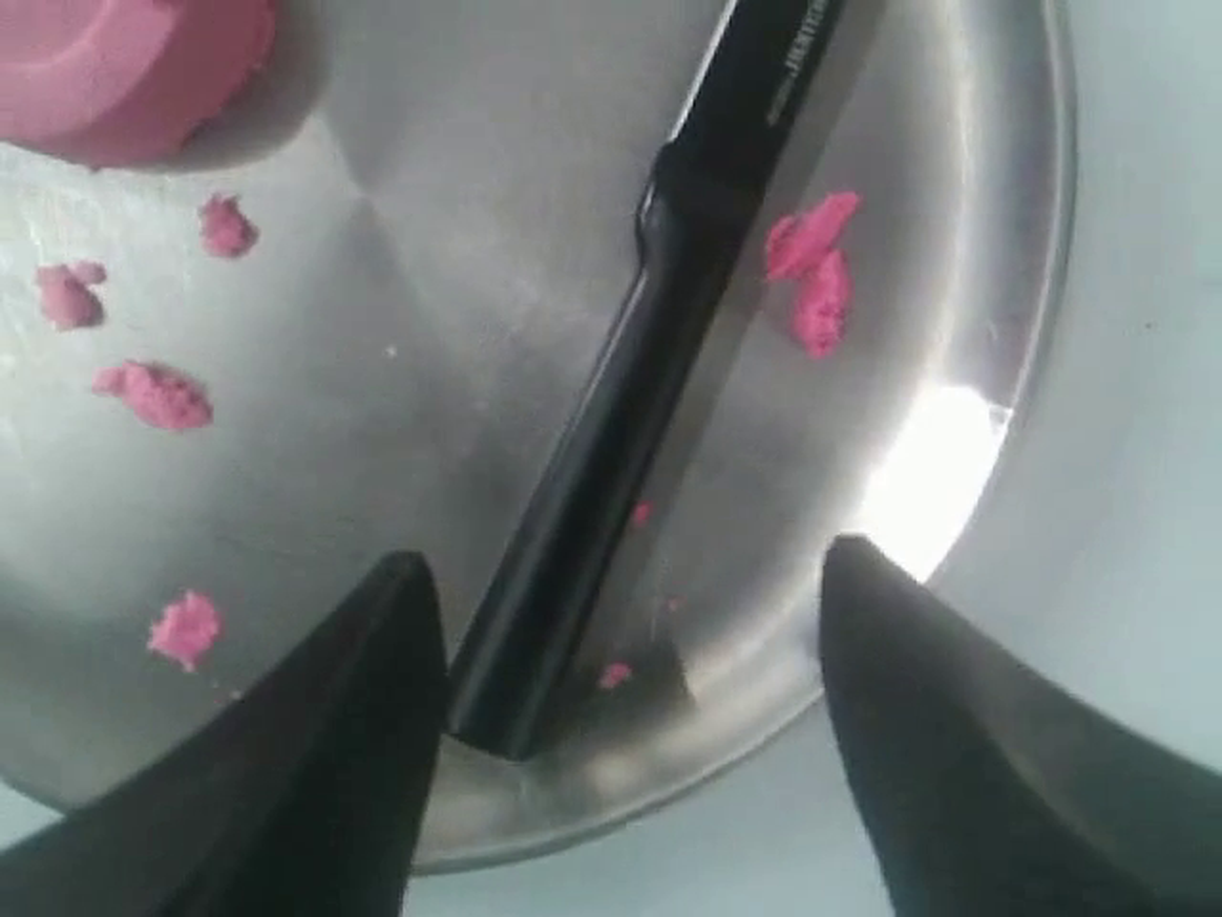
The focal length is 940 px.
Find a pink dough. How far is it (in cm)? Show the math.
Pixel: (159, 392)
Edges: (111, 366), (207, 424)
Size in the image = √((207 − 111)² + (424 − 366)²) = 112 px
Physical size ≈ 2.1 cm
Depth = focal length × physical size ÷ size in the image = 940 × 2.1 ÷ 112 = 17.6 cm
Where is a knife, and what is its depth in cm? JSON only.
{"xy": [715, 167], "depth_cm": 17.2}
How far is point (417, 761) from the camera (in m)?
0.119
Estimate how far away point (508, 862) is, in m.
0.187
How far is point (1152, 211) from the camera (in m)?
0.197
